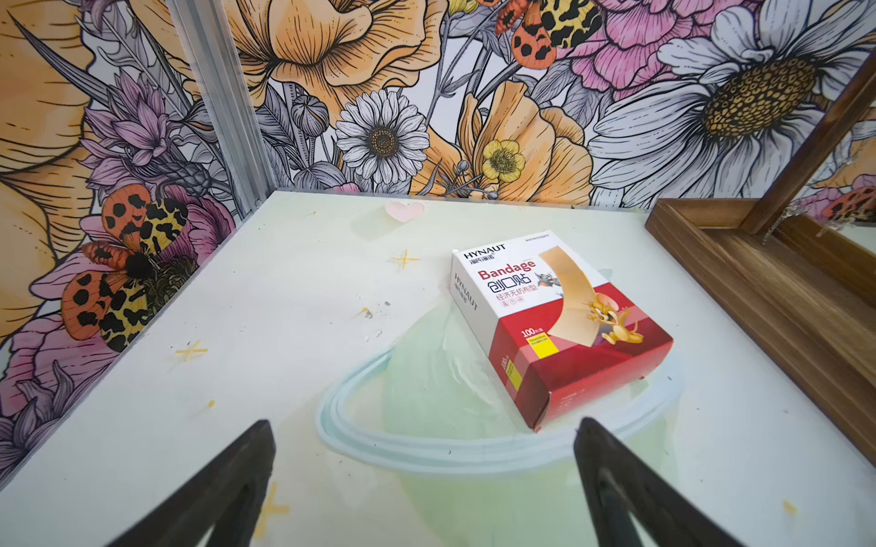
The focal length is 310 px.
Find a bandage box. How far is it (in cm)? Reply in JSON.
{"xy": [564, 335], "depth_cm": 20.3}
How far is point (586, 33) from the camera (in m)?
0.333
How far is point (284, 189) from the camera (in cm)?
45.9
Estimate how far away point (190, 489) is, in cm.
6.8
